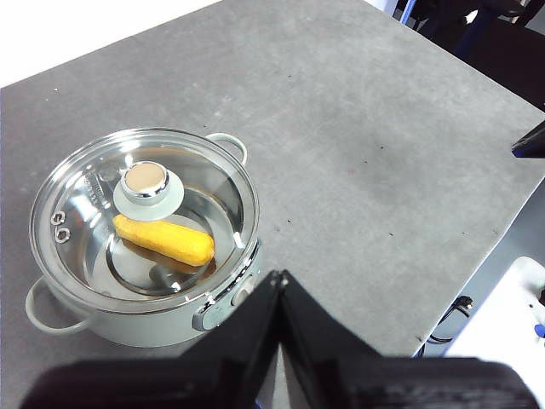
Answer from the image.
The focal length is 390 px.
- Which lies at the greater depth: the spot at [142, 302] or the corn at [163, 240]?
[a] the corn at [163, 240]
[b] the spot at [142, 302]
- [a]
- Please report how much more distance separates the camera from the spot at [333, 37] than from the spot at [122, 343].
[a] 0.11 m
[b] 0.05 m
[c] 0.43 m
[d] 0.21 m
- [c]
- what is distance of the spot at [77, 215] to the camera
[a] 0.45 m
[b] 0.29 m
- [a]
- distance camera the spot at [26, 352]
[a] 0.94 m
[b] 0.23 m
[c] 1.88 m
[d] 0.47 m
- [d]
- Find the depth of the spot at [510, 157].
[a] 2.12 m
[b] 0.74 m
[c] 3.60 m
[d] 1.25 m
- [b]
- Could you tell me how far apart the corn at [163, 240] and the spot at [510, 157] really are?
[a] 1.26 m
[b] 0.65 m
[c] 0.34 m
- [b]
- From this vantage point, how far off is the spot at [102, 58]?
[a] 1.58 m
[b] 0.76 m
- [b]
